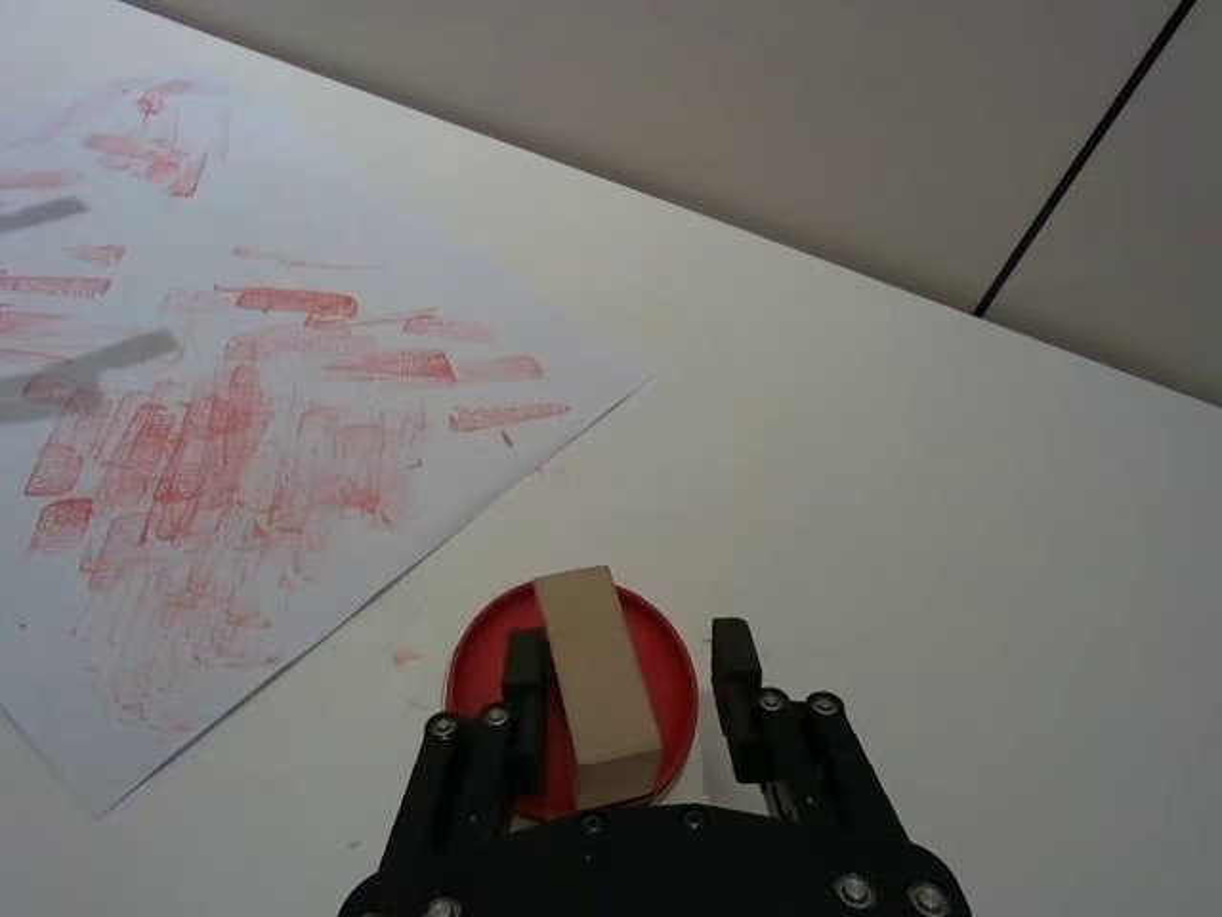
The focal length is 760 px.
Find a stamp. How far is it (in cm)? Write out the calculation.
Position in the image: (592, 671)
Opposite edges: (561, 693), (641, 676)
Size in pixels = sqrt((641 - 561)^2 + (693 - 676)^2) = 82 px
Actual size ≈ 1.8 cm
Depth = focal length * actual size / size in pixels = 760 * 1.8 / 82 = 16.7 cm
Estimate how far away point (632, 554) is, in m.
0.246
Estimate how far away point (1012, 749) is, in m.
0.220
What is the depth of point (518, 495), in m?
0.251
